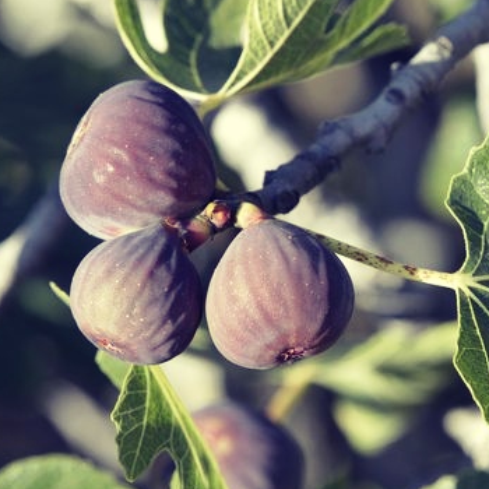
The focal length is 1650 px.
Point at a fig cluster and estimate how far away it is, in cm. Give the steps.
Location: (150, 246)
Edges: (74, 137), (298, 358)
Span in the image = √((298 - 74)² + (358 - 137)²) = 315 px
Actual span ≈ 8.9 cm
Distance = focal length · actual span / span in the image = 1650 · 8.9 / 315 = 46.6 cm
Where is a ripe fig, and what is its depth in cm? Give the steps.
Location: (136, 161)
Edges: (73, 220), (193, 109)
Span in the image = √((193 - 73)² + (220 - 109)²) = 163 px
Actual span ≈ 4.7 cm
Distance = focal length · actual span / span in the image = 1650 · 4.7 / 163 = 47.6 cm
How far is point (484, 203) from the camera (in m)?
0.501
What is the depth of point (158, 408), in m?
0.507
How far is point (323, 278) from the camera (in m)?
0.463
